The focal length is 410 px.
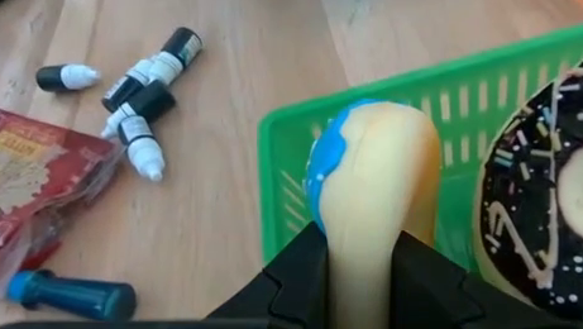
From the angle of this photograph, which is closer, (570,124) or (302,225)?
(570,124)

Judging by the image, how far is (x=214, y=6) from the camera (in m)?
0.315

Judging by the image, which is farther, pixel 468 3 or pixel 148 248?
pixel 468 3

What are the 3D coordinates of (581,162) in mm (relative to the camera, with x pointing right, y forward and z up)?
(70, 95, 0)

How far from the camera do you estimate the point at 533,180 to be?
3.90 inches

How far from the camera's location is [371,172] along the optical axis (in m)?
0.083

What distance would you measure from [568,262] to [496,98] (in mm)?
77

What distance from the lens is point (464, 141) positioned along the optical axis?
0.161 metres

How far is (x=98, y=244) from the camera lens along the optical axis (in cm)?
22.0

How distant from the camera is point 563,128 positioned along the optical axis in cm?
9.9

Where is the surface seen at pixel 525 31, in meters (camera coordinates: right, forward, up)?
(0.124, 0.210, 0.071)

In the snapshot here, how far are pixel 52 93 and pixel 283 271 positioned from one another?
311 mm

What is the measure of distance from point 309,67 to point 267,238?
0.144 m

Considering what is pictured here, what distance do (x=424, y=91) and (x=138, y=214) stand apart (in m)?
0.160

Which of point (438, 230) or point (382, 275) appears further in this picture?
point (438, 230)

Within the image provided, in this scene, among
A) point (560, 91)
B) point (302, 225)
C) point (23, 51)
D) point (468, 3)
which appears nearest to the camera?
point (560, 91)

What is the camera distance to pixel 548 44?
0.133 metres

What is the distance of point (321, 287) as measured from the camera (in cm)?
7.5

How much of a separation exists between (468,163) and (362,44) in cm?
10.7

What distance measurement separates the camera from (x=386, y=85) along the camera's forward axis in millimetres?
144

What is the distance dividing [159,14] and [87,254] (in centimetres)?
20.5

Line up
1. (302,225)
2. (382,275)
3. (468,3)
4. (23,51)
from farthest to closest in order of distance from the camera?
(23,51)
(468,3)
(302,225)
(382,275)

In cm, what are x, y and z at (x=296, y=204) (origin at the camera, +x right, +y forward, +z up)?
(0.2, 14.5, -1.4)
